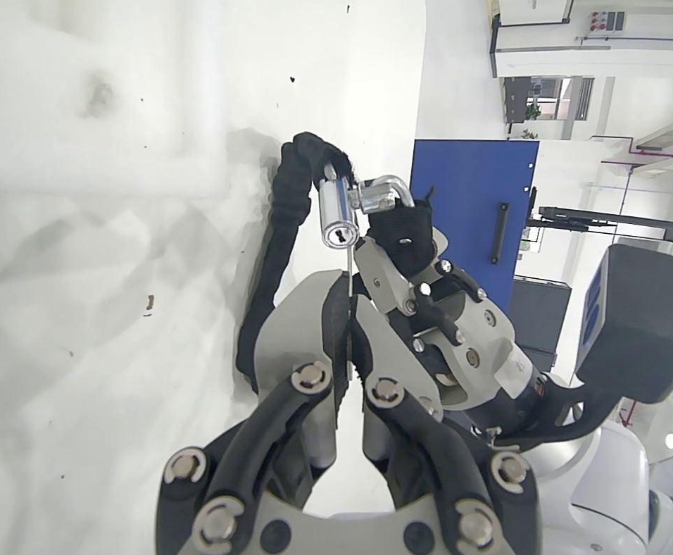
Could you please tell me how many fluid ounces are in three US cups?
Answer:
There are 24 US fluid ounces in three US cups.
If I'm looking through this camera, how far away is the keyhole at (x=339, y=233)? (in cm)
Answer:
16.6
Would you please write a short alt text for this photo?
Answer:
Robot grippers working at a shiny metal lock with a black fabric-covered cable or chain on a white surface.
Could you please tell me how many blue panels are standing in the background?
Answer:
There is one blue panel.
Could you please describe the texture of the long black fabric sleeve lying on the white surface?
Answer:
It looks wrinkled and bunched up along its length.
